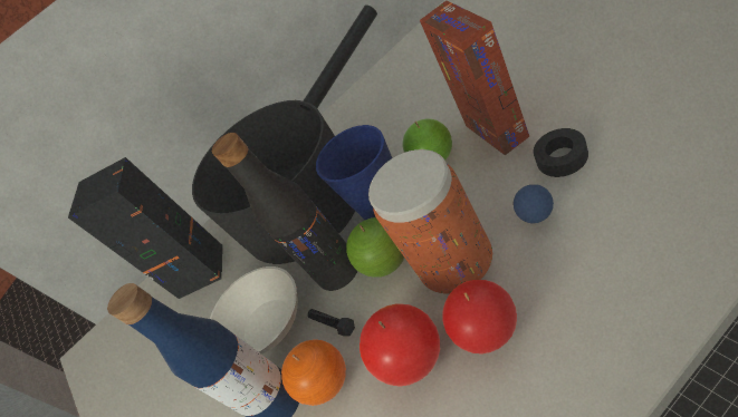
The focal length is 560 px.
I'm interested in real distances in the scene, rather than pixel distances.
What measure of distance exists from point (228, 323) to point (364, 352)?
24.3 cm

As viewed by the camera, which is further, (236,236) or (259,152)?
(259,152)

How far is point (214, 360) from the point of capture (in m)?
0.509

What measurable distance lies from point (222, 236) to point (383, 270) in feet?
1.076

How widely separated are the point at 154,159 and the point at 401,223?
710 mm

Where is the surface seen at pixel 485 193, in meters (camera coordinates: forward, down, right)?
(0.673, -0.018, 0.141)

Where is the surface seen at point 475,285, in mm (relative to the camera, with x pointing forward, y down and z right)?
(522, 73, 100)

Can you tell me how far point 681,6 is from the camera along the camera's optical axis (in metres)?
0.724

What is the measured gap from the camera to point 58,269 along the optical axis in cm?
104.8

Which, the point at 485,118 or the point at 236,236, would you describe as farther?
the point at 236,236

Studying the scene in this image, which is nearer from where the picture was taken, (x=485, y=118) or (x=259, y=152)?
(x=485, y=118)

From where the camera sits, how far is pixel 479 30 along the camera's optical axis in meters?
0.583

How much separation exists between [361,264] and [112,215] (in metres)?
0.310

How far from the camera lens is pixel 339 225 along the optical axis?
2.426ft

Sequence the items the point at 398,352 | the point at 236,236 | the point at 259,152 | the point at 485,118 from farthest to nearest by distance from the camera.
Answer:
the point at 259,152 > the point at 236,236 > the point at 485,118 > the point at 398,352

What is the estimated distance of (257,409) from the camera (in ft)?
1.856

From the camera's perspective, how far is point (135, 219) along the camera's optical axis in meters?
0.694

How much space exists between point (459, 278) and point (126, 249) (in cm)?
43.0

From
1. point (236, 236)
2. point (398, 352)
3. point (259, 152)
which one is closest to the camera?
point (398, 352)

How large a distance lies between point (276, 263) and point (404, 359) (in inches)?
11.92

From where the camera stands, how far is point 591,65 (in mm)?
730

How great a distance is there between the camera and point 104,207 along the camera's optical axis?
67.5 centimetres

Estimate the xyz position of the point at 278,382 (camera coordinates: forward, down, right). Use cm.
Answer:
(57.9, 18.2, -9.4)
